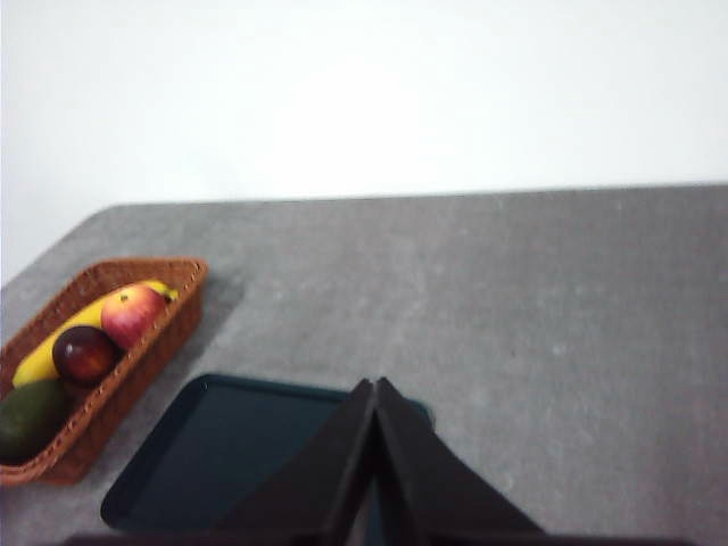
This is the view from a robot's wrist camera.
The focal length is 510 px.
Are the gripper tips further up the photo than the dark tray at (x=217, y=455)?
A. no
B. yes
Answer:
B
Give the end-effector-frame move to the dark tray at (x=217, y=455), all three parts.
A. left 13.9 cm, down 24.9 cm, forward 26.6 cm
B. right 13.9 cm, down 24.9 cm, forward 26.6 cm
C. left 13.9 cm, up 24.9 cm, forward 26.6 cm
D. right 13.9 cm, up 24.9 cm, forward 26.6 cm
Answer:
A
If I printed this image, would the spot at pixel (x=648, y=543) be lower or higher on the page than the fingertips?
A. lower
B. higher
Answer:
A
